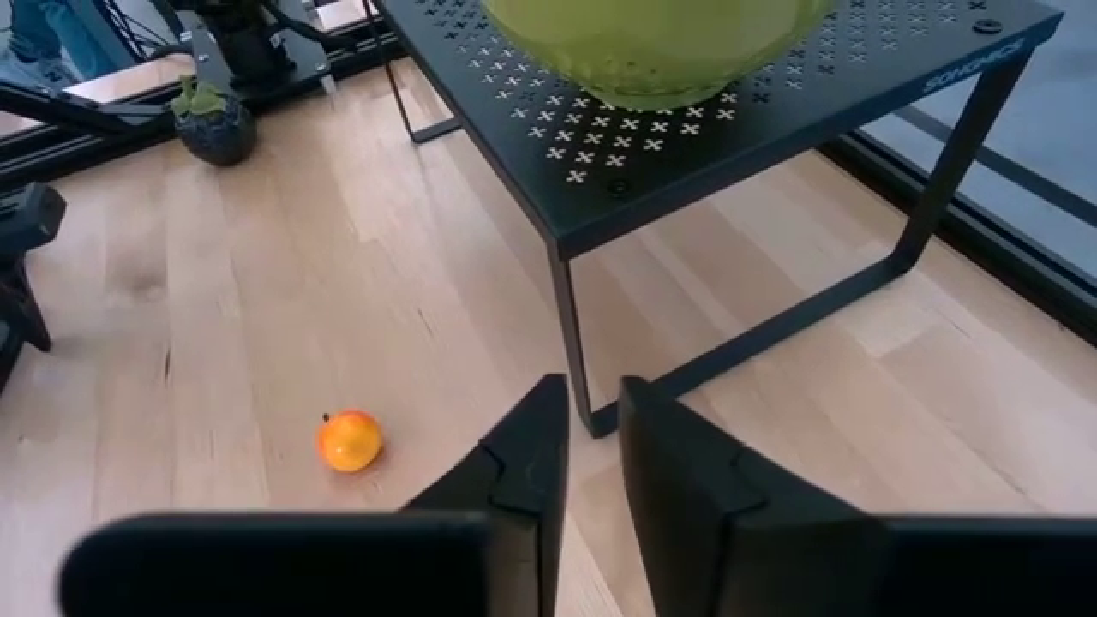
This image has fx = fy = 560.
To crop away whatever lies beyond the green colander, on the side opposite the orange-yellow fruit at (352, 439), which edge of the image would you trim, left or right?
right
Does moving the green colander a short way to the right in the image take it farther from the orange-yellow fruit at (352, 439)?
yes
